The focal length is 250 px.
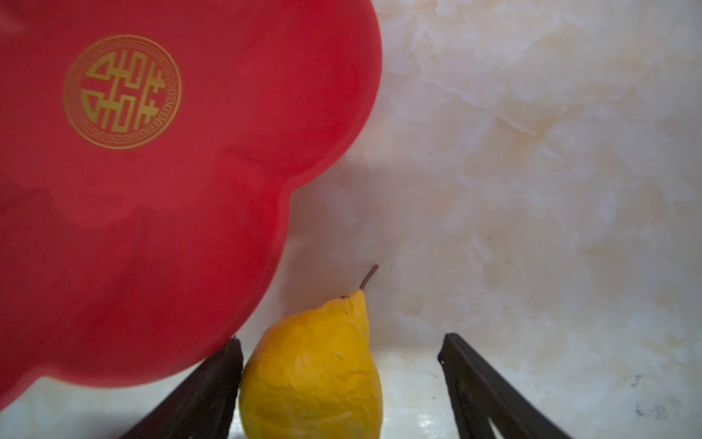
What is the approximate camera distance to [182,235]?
0.112m

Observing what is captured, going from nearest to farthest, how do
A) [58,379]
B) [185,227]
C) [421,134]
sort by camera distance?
[58,379] → [185,227] → [421,134]

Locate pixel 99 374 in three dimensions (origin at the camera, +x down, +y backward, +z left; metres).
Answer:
(0.046, -0.074, 0.072)

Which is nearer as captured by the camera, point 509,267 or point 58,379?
point 58,379

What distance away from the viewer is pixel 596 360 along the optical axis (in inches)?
5.20

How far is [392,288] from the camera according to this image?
0.428 feet

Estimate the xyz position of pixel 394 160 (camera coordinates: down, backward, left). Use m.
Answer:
(-0.026, -0.137, -0.029)

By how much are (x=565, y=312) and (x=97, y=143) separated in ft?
0.863

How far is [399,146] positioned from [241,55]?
0.097m

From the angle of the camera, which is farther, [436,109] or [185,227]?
[436,109]

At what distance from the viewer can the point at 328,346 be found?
82 millimetres

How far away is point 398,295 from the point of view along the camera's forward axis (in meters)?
0.130

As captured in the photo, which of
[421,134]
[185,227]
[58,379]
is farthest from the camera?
[421,134]

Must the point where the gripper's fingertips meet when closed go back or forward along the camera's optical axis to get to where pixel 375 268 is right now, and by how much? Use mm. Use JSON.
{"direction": "forward", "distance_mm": 35}

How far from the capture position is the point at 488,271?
134mm

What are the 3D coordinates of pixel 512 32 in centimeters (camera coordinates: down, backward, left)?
(-10.1, -14.9, -10.4)

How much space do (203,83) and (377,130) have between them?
3.83 inches

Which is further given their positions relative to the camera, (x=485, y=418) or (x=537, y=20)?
(x=537, y=20)

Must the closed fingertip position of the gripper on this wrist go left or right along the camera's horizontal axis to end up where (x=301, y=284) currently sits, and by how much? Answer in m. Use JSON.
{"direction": "left", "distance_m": 0.022}

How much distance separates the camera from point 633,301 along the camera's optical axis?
0.136m

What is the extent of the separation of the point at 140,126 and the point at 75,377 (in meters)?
0.108

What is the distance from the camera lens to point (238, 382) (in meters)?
0.094

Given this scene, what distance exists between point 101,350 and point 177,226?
0.171 ft

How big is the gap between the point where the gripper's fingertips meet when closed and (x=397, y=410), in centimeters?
5.9

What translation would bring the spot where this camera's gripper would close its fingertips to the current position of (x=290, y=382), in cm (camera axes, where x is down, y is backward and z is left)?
(-0.2, 2.0, 1.7)

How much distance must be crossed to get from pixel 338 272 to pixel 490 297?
8.3cm

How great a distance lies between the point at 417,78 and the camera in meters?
0.143
